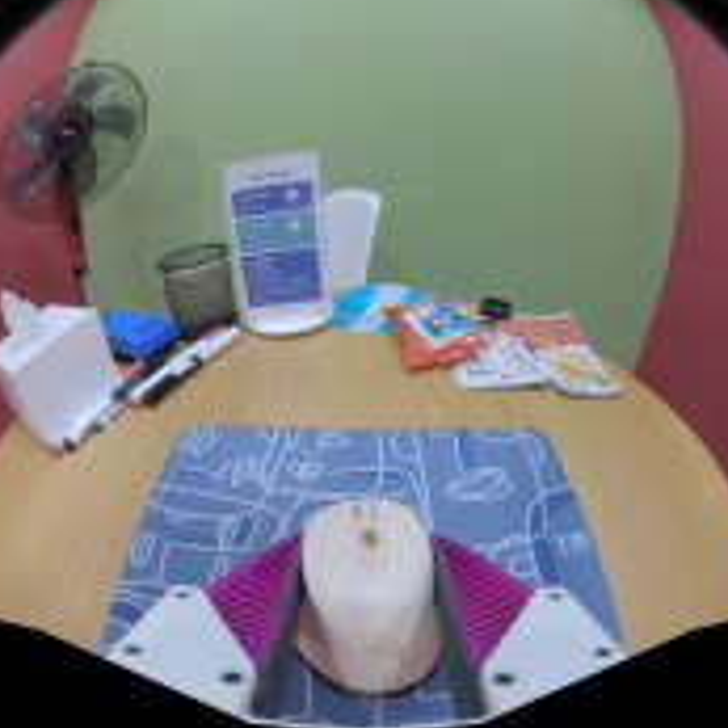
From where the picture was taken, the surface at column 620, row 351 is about 132 cm away.
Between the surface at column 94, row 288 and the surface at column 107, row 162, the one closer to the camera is the surface at column 107, row 162.
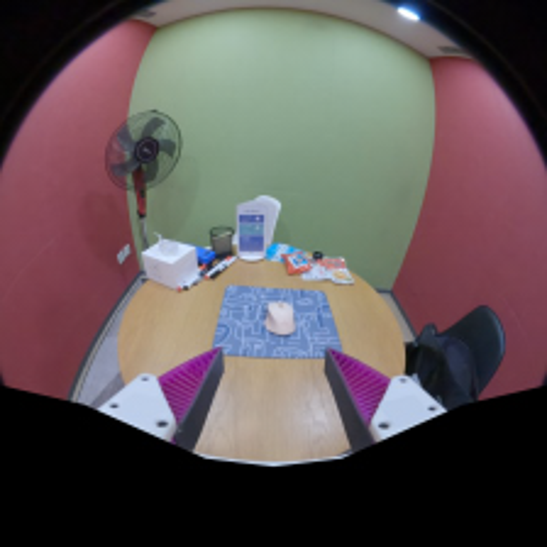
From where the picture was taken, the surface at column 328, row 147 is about 123 cm away.
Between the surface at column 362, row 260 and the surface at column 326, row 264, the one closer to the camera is the surface at column 326, row 264.
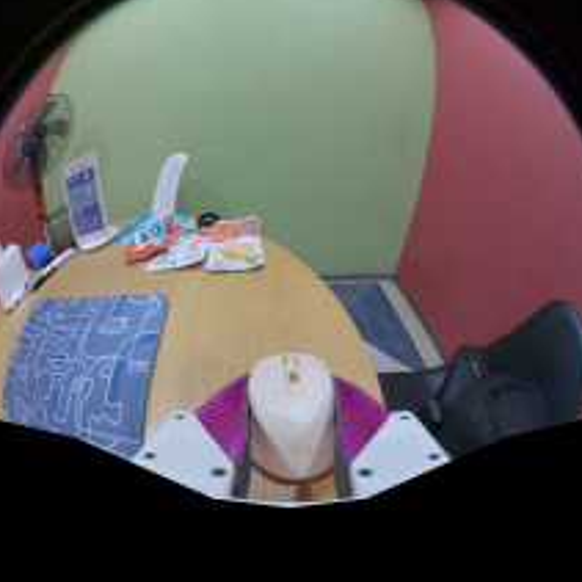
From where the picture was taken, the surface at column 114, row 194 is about 96 cm away.
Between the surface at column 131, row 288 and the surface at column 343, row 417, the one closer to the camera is the surface at column 343, row 417.
